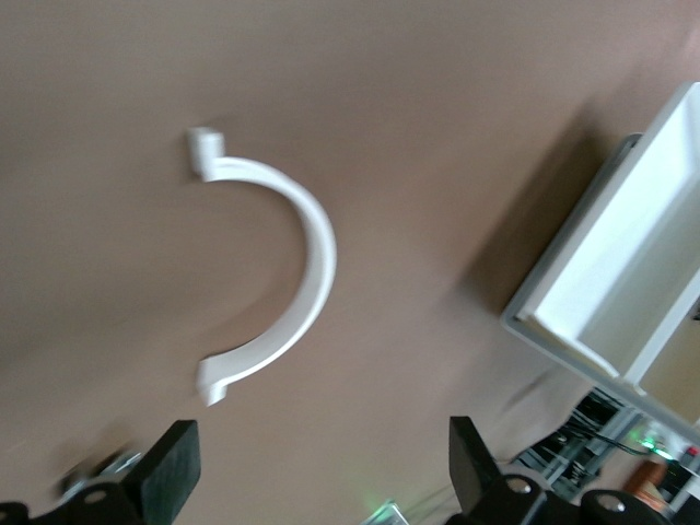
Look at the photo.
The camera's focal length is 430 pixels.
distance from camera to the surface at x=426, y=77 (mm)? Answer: 315
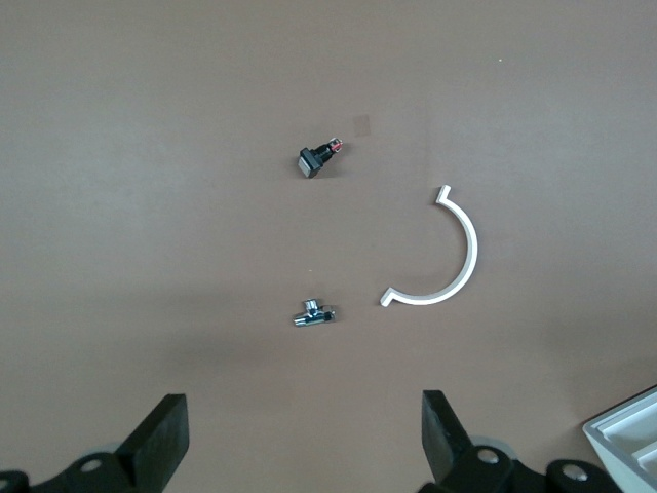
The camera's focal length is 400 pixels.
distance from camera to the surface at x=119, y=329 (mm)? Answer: 616
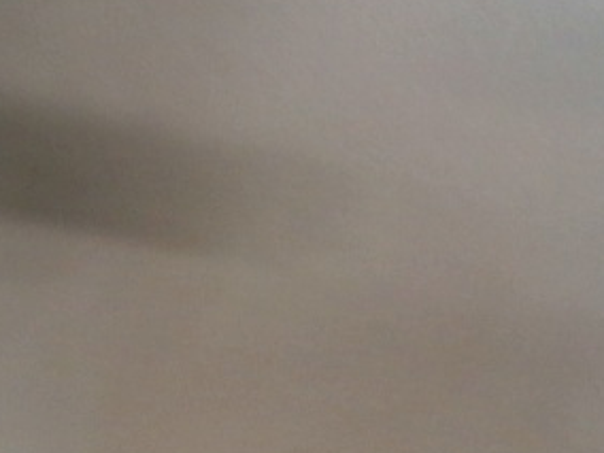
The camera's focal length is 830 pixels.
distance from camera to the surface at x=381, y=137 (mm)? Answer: 284
